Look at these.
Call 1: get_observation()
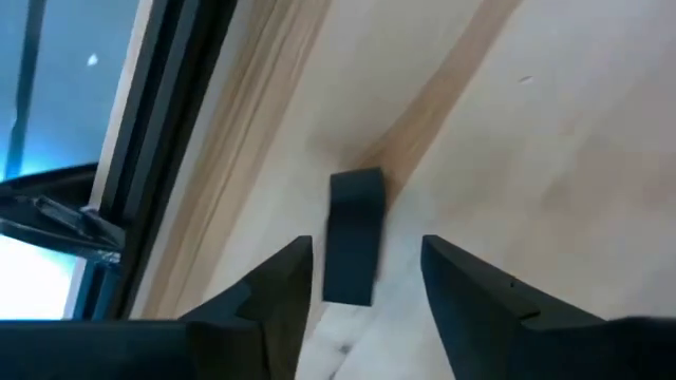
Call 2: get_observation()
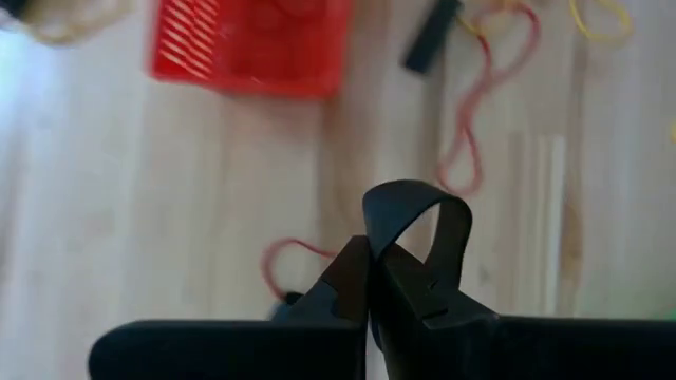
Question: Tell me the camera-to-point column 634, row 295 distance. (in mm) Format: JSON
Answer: {"value_mm": 234}

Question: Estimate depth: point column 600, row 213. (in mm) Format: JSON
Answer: {"value_mm": 237}

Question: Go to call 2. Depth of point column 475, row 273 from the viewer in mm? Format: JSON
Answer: {"value_mm": 240}

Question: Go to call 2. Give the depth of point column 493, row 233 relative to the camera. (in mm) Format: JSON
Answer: {"value_mm": 240}

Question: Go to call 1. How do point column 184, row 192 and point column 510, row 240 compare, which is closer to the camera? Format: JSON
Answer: {"value": "point column 510, row 240"}

